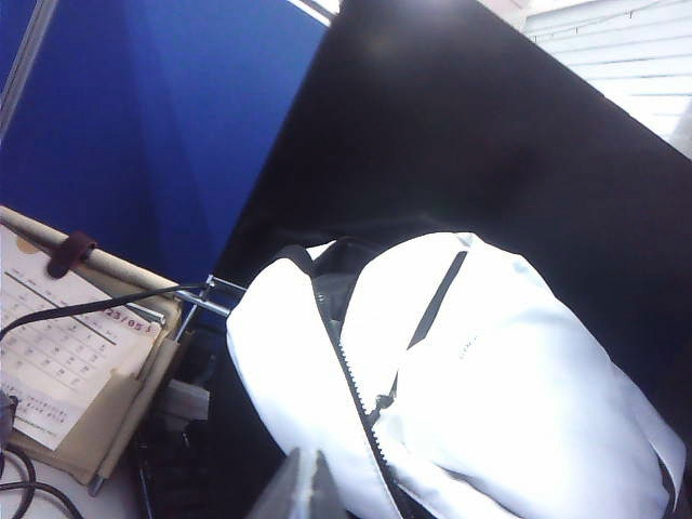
> How far would the fingers have to move in a straight line to touch the zipper track near [353, 377]?
a: 8.9 centimeters
b: 22.2 centimeters
c: 14.1 centimeters
b
